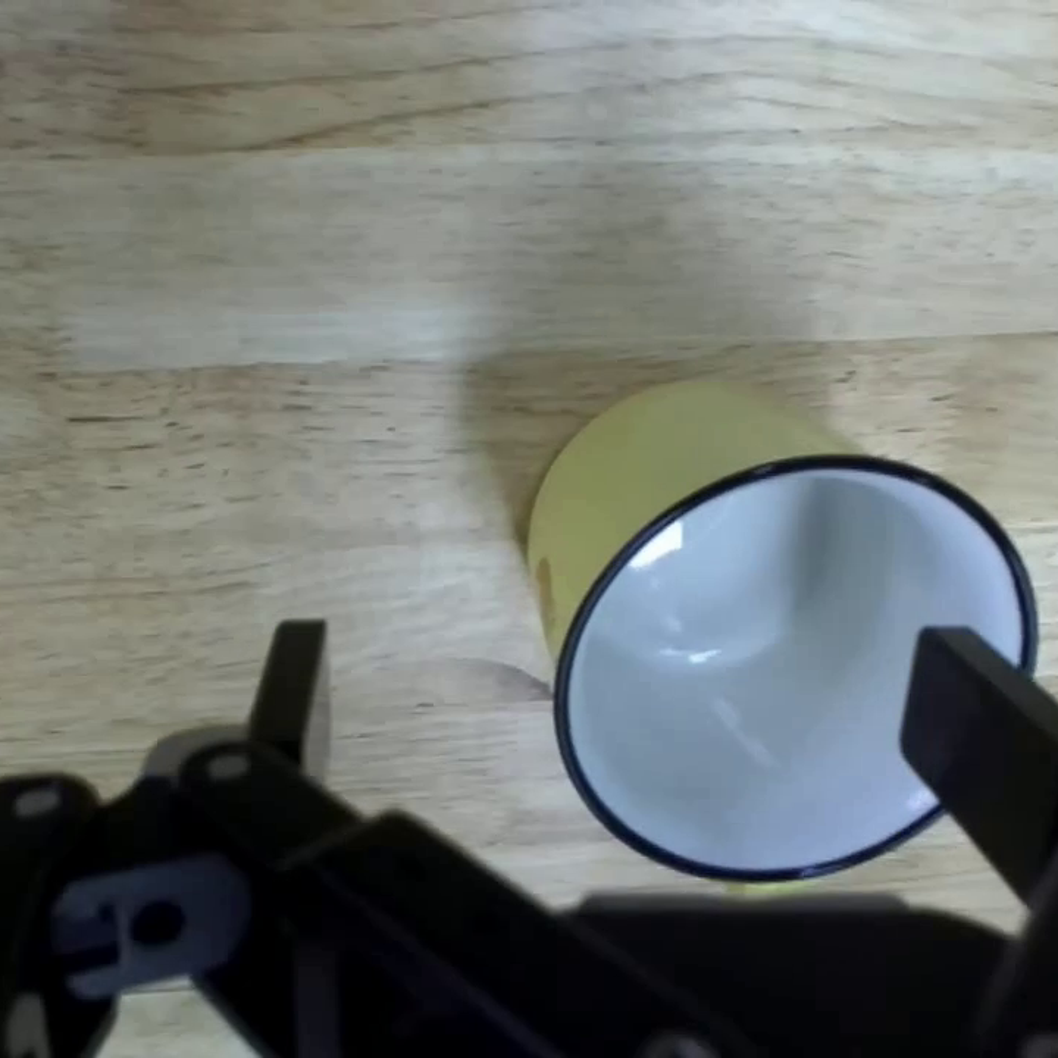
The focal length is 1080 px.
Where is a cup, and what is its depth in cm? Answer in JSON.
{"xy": [751, 556], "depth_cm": 29.1}
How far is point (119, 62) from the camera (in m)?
0.243
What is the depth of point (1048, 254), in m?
0.269
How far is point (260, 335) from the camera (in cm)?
26.8
